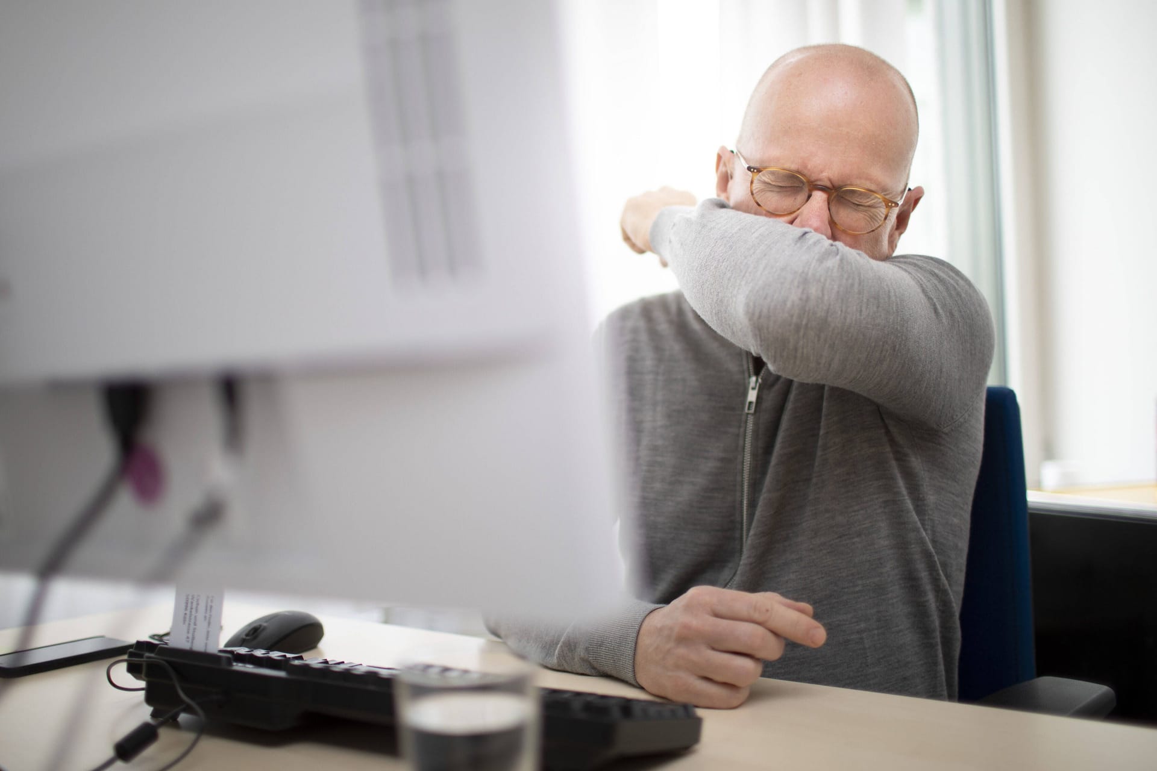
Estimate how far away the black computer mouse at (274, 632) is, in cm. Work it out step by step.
Edges: (236, 631), (321, 640)
True size ≈ 8.3 cm
Size in the image = √((321 − 236)² + (640 − 631)²) = 85 px
Focal length ≈ 890 px
Distance = focal length × true size / size in the image = 890 × 8.3 / 85 = 86.9 cm
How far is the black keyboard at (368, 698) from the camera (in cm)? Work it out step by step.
Edges: (126, 669), (694, 745)
True size ≈ 37.0 cm
Size in the image = √((694 − 126)² + (745 − 669)²) = 573 px
Distance = focal length × true size / size in the image = 890 × 37.0 / 573 = 57.5 cm
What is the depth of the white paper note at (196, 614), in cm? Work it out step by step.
Edges: (198, 586), (191, 649)
True size ≈ 4.8 cm
Size in the image = √((198 − 191)² + (649 − 586)²) = 63 px
Distance = focal length × true size / size in the image = 890 × 4.8 / 63 = 67.8 cm
